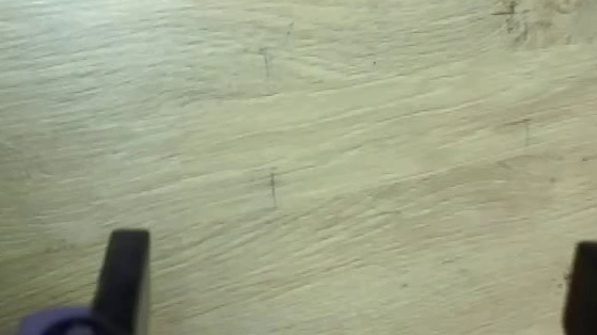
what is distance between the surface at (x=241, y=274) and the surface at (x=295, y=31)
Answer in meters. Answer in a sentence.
From the surface at (x=241, y=274) to the surface at (x=295, y=31) it is 0.129 meters.
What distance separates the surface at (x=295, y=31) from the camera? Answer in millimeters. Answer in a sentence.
Looking through the camera, the surface at (x=295, y=31) is about 401 millimeters away.
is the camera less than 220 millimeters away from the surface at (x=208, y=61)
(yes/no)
no
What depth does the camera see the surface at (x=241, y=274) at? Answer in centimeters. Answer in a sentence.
Looking through the camera, the surface at (x=241, y=274) is about 41.3 centimeters away.
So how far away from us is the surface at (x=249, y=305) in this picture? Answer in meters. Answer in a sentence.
The surface at (x=249, y=305) sits 0.418 meters from the camera.
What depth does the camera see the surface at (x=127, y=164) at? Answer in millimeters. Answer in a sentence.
Looking through the camera, the surface at (x=127, y=164) is about 378 millimeters away.
